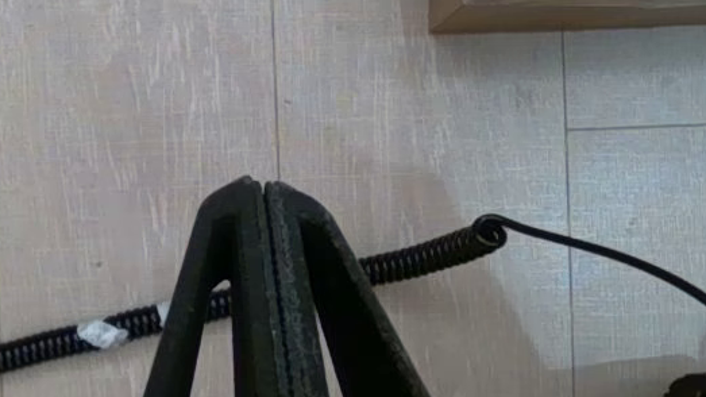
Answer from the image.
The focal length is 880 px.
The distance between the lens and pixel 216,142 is 0.585 m.
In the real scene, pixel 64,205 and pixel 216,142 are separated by 0.112 m, point to point.
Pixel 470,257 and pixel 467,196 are 0.053 m apart.
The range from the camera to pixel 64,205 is 0.571 m.
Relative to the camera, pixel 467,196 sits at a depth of 0.609 m.
